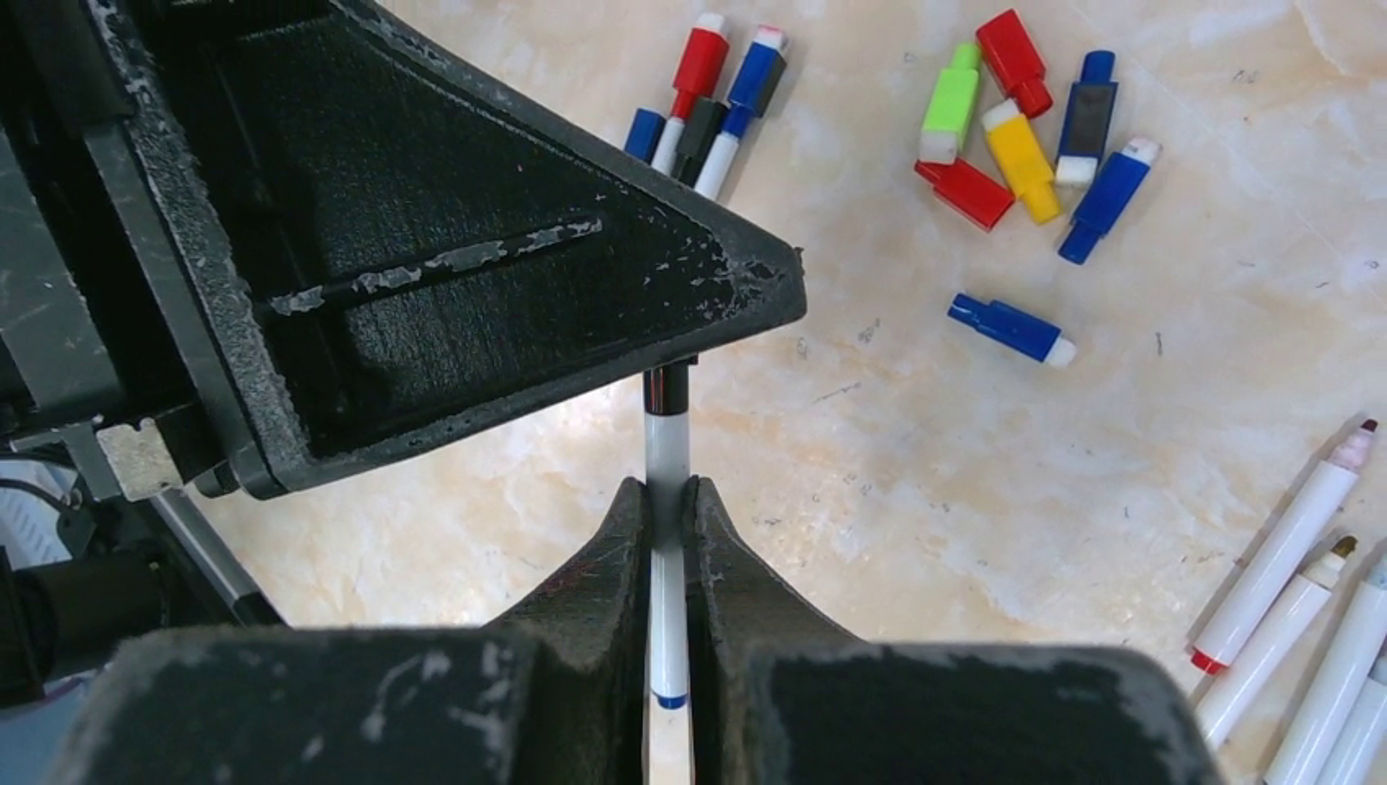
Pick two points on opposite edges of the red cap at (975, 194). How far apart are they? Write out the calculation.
Physical size ≈ 2.9 cm
Endpoints: (933, 164), (1003, 215)
Size in pixels = √((1003 - 933)² + (215 - 164)²) = 87 px
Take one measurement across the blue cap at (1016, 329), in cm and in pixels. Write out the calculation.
Physical size ≈ 3.4 cm
Endpoints: (953, 299), (1052, 346)
Size in pixels = √((1052 - 953)² + (346 - 299)²) = 110 px
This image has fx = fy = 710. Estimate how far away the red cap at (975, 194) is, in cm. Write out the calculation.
Distance = focal length · physical size / size in pixels = 710 · 2.9 / 87 = 23.7 cm
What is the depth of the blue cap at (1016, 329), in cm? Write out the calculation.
Distance = focal length · physical size / size in pixels = 710 · 3.4 / 110 = 21.9 cm
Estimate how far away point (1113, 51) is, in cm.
22.5
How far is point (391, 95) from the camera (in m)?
0.099
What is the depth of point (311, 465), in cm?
9.6
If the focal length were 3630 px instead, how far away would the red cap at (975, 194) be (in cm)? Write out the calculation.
Distance = focal length · physical size / size in pixels = 3630 · 2.9 / 87 = 121.0 cm
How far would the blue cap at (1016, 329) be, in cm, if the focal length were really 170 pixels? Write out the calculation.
Distance = focal length · physical size / size in pixels = 170 · 3.4 / 110 = 5.3 cm
